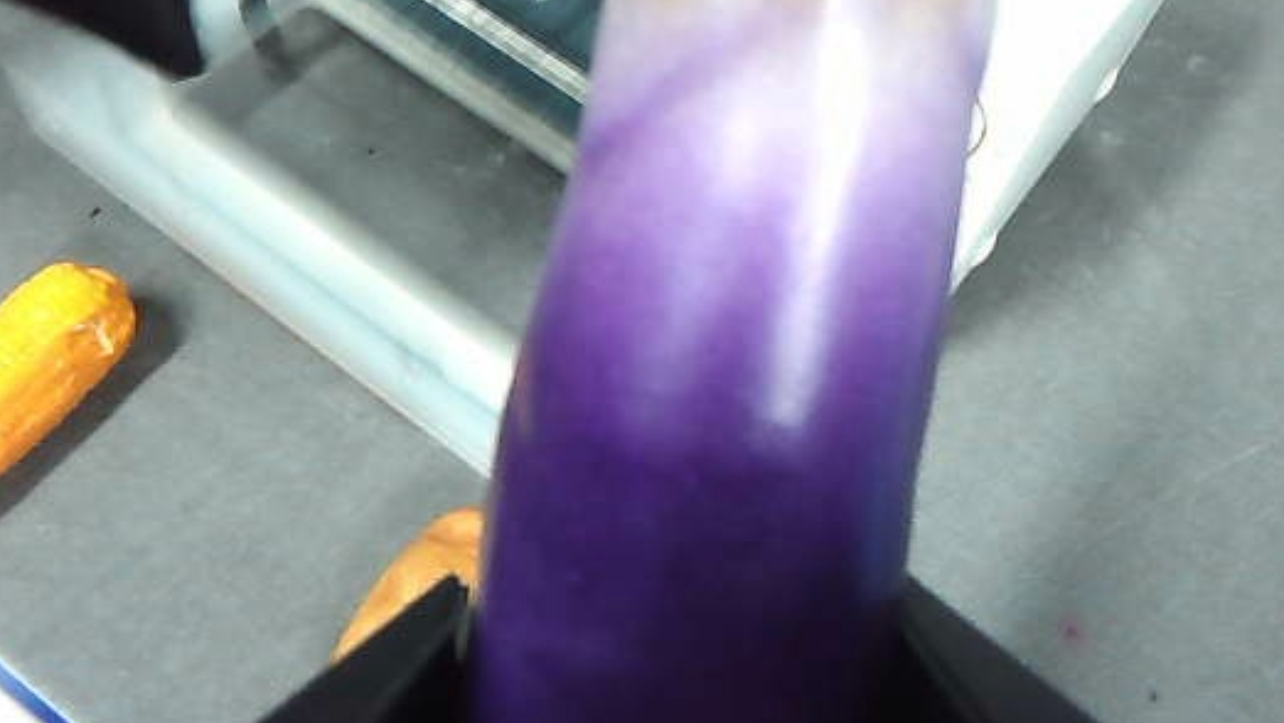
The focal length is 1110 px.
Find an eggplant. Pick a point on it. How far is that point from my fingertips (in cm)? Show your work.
Where the fingertips would meet: pixel (672, 607), depth ≈ 12.3 cm
Eggplant: pixel (744, 421), depth ≈ 8.2 cm
Ahead = object depth − fingertip depth = 8.2 − 12.3 = -4.1 cm
Right of the fingertips ≈ 0.5 cm
Down from the fingertips ≈ -2.4 cm
Straight-line distance = √(ahead² + right² + down²) = √((-4.1)² + 0.5² + (-2.4)²) = 4.8 cm
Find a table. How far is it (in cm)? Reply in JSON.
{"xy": [1236, 446], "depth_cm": 49.7}
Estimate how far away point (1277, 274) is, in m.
0.548
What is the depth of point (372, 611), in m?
0.378
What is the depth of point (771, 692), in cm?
8.4
